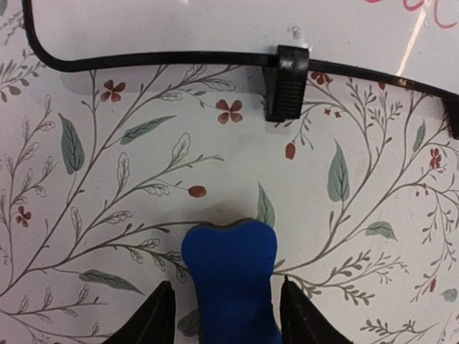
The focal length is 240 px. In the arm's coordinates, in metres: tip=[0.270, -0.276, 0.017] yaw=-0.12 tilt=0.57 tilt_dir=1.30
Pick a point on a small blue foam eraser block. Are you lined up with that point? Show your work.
Small blue foam eraser block: pixel (228, 261)
Going straight down, the gripper lands at: (228, 292)
Gap right in the picture ≈ 0.000 m
Gap up in the picture ≈ 0.015 m
Picture right, in the arm's axes = (cos(yaw), sin(yaw)) = (cos(-0.12), sin(-0.12)) = (0.993, -0.120)
Picture up, in the arm's axes = (-sin(yaw), cos(yaw)) = (0.120, 0.993)
Move = gap right · picture right + gap up · picture up = 0.000 · (0.993, -0.120) + 0.015 · (0.120, 0.993) = (0.002, 0.015) m
Target = tip + move = (0.270, -0.276) + (0.002, 0.015) = (0.272, -0.261) m
Distance to move = √(0.002² + 0.015²) = 0.015 m
Lined up (within 0.02 m)? 0.015 < 0.02, so yes
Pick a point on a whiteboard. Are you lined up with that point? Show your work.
Whiteboard: pixel (405, 39)
Going straight down, the gripper lands at: (228, 292)
Gap right in the picture ≈ 0.086 m
Gap up in the picture ≈ 0.114 m
Picture right, in the arm's axes = (cos(yaw), sin(yaw)) = (cos(-0.12), sin(-0.12)) = (0.993, -0.120)
Picture up, in the arm's axes = (-sin(yaw), cos(yaw)) = (0.120, 0.993)
Move = gap right · picture right + gap up · picture up = 0.086 · (0.993, -0.120) + 0.114 · (0.120, 0.993) = (0.099, 0.103) m
Target = tip + move = (0.270, -0.276) + (0.099, 0.103) = (0.369, -0.173) m
Distance to move = √(0.099² + 0.103²) = 0.143 m
Lined up (within 0.02 m)? 0.143 ≥ 0.02, so no
